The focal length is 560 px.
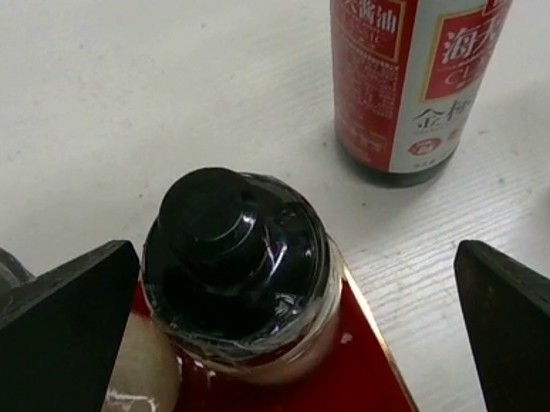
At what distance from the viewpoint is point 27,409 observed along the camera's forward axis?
100 mm

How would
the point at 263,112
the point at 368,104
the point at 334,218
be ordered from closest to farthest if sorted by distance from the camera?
1. the point at 368,104
2. the point at 334,218
3. the point at 263,112

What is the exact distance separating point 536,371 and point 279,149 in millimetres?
222

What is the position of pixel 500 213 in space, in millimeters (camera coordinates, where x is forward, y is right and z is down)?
(277, 116, 4)

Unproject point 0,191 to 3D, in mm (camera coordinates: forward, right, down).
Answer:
(315, -151, -8)

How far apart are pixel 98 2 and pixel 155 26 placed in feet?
0.147

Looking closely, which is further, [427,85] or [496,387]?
[427,85]

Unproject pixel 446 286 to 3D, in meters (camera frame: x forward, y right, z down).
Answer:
(0.268, 0.084, 0.039)

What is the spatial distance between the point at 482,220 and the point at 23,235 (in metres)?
0.241

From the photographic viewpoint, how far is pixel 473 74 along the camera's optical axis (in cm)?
19.7

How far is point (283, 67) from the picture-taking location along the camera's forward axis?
32.3cm

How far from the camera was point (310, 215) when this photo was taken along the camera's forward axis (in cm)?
17.3

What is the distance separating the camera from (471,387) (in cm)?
25.0

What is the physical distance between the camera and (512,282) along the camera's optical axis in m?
0.106

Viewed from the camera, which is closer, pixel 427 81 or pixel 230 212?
pixel 230 212

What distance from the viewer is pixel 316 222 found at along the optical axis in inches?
6.86

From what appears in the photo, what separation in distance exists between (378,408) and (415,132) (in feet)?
0.409

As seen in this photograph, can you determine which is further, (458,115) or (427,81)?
(458,115)

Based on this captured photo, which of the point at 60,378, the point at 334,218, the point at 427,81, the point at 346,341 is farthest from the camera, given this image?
the point at 334,218

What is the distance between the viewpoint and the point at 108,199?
305 mm

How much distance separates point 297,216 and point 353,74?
0.228 feet

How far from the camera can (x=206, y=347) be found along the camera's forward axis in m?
0.162
